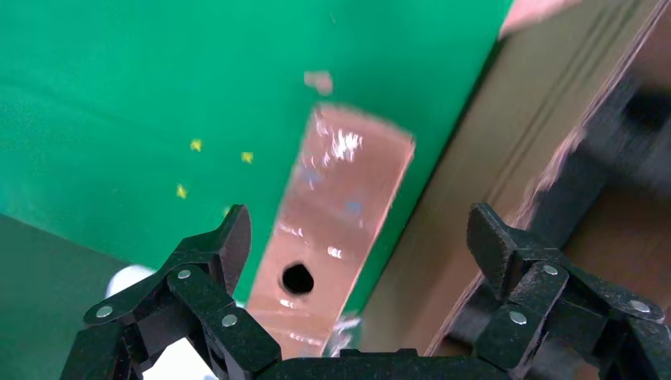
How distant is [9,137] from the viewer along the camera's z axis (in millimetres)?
386

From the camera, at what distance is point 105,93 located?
0.364 metres

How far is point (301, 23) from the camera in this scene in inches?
13.05

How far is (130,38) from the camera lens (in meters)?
0.344
